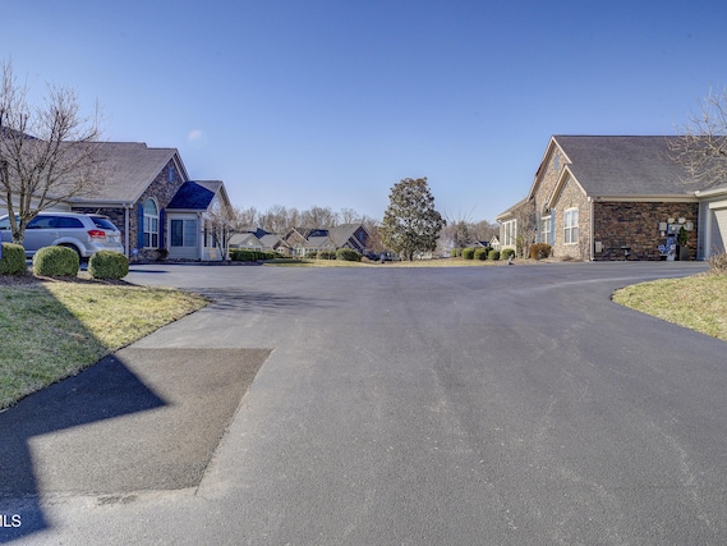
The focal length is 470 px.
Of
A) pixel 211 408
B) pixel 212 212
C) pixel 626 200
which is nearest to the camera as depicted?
pixel 211 408

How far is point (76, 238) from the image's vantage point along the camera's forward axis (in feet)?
43.6

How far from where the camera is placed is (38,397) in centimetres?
437

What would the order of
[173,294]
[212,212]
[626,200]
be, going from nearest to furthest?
[173,294], [626,200], [212,212]

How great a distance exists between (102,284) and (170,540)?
29.6 ft

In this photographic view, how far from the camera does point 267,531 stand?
2.48 metres

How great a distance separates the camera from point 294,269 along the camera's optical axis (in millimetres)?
19839

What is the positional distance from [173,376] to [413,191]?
36.3 metres

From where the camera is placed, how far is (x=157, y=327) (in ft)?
23.3

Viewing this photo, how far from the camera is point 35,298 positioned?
7348mm

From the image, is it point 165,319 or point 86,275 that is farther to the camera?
point 86,275

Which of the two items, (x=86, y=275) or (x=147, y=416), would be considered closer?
(x=147, y=416)

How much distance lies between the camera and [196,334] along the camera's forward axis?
267 inches

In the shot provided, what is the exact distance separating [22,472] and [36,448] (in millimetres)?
350

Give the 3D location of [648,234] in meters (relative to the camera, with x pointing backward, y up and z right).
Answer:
(-22.49, 1.83, 13.56)

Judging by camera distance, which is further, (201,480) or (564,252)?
(564,252)

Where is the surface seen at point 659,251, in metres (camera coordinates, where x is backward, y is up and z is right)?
(-22.35, 1.03, 14.02)

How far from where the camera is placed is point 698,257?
71.6 feet

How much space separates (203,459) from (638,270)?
55.0 feet

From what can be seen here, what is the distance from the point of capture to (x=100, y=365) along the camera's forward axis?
17.5 ft

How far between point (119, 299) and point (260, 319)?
2.64 meters

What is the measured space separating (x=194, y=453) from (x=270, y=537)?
112 cm

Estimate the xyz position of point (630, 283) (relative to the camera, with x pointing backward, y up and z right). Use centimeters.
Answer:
(-1256, -27, 710)
